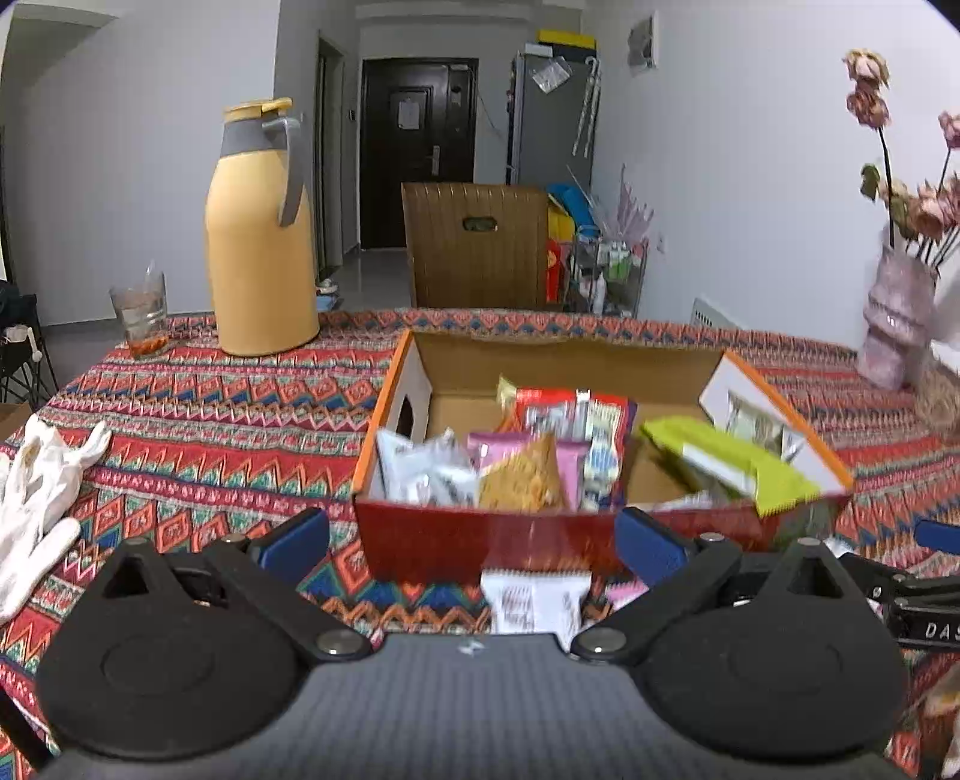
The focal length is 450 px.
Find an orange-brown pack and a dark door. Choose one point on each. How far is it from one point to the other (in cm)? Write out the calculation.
Orange-brown pack: at (521, 479), depth ≈ 23.0 cm
Dark door: at (417, 150), depth ≈ 414.5 cm
Gap across the image ≈ 271.6 cm
Depth gap = 414.5 - 23.0 = 391.5 cm
Straight-line distance = √(gap across the image² + depth gap²) = √(271.6² + 391.5²) = 476.5 cm
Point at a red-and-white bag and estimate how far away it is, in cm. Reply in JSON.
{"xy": [569, 414], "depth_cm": 33.7}
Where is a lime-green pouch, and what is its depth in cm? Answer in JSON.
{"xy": [732, 465], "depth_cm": 25.0}
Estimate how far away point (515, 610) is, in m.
0.219
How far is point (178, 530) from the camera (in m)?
0.260
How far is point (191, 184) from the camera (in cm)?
216.4
